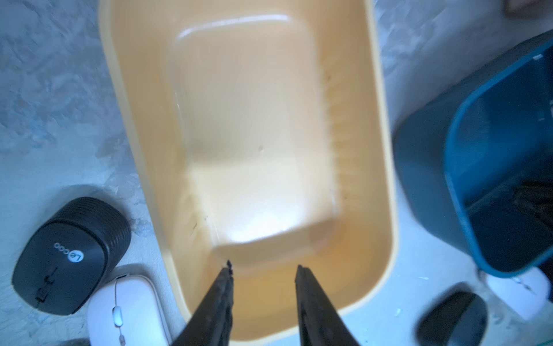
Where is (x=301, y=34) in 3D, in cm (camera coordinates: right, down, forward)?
(3.0, -11.5, 17.7)

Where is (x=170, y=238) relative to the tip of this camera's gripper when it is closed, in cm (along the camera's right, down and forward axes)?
(-6.2, -0.9, 2.7)

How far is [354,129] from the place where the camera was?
0.519 ft

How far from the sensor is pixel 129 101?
109 mm

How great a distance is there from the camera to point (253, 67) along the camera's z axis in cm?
17.4

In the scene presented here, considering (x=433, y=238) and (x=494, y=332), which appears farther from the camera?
(x=494, y=332)

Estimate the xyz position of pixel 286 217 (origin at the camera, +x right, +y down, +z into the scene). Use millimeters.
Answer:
(18, 47, 194)

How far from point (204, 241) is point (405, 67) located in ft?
0.848

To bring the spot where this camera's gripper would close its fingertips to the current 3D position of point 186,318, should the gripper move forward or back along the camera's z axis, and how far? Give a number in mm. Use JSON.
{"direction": "forward", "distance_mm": 29}

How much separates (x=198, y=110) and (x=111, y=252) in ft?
0.414

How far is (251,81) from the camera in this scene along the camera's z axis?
17.5cm

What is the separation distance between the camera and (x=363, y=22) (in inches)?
4.93

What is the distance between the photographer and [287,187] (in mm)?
191

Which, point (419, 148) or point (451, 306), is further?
point (451, 306)

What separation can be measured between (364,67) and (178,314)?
10.15 inches

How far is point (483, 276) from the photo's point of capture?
0.252 meters

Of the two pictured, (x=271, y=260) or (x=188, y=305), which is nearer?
(x=188, y=305)

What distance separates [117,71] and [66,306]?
0.571 ft

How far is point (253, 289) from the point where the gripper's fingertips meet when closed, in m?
0.100

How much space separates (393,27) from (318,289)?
23.9 centimetres

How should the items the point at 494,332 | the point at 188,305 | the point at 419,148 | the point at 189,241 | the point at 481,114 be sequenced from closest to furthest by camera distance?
1. the point at 188,305
2. the point at 189,241
3. the point at 419,148
4. the point at 481,114
5. the point at 494,332

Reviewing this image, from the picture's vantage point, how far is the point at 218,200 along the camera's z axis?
7.08 inches

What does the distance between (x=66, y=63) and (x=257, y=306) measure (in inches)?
9.41

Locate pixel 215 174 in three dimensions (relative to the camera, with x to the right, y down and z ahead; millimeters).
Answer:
(-48, 6, 177)

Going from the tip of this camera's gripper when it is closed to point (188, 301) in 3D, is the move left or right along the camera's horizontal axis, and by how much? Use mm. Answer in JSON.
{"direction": "left", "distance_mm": 52}

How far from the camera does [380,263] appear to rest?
15.0 cm

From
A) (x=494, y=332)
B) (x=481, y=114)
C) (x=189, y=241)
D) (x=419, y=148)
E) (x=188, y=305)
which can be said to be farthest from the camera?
(x=494, y=332)
